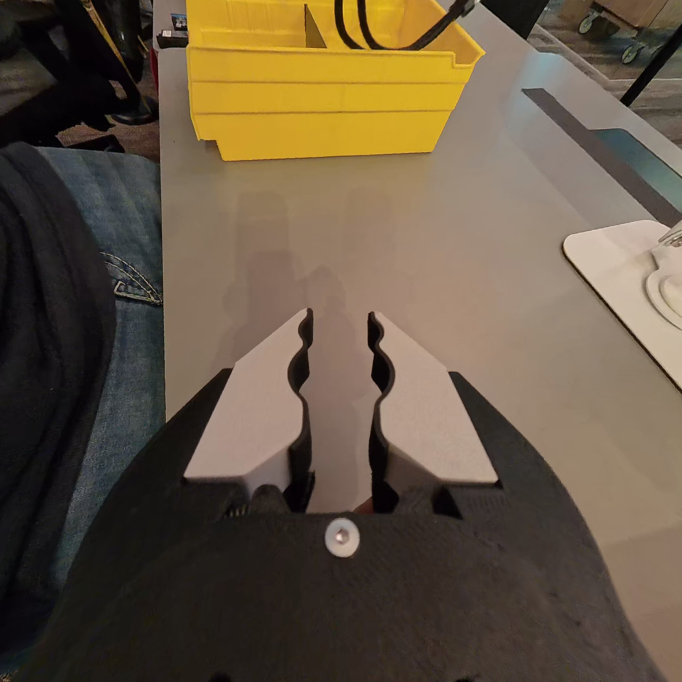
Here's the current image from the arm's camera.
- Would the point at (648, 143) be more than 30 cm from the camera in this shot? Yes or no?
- Yes
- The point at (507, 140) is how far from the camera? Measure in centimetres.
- I'd estimate 41.4 cm.
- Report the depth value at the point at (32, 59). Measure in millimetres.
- Somewhere near 639 mm.
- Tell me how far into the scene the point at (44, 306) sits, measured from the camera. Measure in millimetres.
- I'd estimate 196 mm.
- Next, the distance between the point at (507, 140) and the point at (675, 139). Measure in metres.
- Approximately 2.798 m.
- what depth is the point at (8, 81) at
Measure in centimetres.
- Approximately 61.3 cm.
